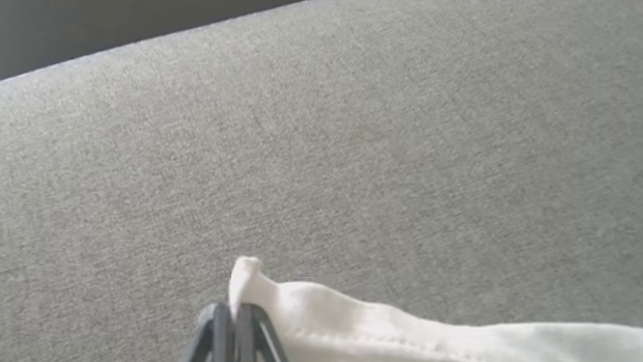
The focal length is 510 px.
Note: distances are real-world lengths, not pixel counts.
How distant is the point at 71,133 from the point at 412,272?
118mm

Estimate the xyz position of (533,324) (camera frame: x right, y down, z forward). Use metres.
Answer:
(0.054, 0.037, 0.138)

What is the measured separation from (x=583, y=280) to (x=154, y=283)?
4.63 inches

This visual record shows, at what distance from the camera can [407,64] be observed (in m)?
0.191

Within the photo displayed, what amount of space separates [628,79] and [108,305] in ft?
0.615

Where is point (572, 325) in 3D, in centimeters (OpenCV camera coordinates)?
(6.4, 3.8, 13.9)

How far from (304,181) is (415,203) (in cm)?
3.3

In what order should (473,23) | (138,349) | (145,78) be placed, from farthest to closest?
(473,23)
(145,78)
(138,349)

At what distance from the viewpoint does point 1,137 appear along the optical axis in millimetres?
160

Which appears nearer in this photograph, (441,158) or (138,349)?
(138,349)

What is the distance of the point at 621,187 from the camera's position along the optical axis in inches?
6.58

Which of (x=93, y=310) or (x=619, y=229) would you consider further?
(x=619, y=229)

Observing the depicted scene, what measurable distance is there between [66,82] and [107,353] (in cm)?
10.6

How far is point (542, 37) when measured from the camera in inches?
8.14

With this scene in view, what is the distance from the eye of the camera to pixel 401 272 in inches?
5.66

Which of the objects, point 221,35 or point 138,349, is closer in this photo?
point 138,349

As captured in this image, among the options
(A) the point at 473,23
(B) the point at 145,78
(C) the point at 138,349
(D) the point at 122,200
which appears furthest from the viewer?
(A) the point at 473,23

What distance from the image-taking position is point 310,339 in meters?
0.131

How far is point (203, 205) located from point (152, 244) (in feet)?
0.063

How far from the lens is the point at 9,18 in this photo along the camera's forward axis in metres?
0.290

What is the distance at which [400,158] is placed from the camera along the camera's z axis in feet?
0.543

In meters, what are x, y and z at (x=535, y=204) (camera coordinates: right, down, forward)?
(0.062, 0.007, 0.160)

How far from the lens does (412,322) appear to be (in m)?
0.135
